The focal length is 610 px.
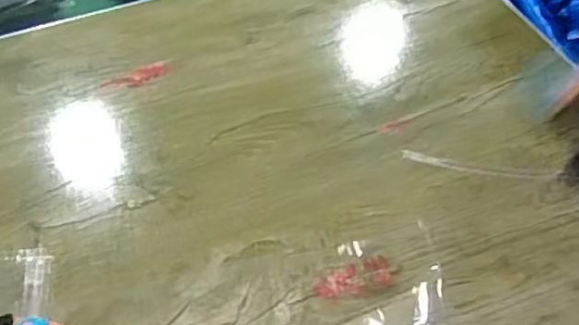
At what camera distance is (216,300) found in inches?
18.84

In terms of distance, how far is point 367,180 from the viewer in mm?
561

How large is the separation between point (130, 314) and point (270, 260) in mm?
122

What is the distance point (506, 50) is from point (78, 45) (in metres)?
0.45

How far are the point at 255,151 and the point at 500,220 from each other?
0.22 meters

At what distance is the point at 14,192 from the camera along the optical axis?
1.663ft

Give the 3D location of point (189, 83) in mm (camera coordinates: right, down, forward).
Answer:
(-101, -78, 600)

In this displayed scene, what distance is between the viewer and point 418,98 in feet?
2.09

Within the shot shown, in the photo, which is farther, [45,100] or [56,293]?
[45,100]

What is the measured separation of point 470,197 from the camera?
1.864 ft

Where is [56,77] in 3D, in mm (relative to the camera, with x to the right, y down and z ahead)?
(-236, -87, 590)

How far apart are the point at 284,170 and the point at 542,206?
0.726 feet

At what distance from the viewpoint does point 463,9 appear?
0.71m

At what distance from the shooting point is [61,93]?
1.899 feet

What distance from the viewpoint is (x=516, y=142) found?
0.61m

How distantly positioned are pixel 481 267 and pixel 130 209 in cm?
29.3

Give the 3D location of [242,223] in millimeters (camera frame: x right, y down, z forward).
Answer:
(-42, 52, 520)

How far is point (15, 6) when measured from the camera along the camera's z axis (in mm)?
1165

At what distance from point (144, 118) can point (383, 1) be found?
30.7 cm

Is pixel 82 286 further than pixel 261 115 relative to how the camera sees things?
No

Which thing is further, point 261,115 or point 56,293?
point 261,115
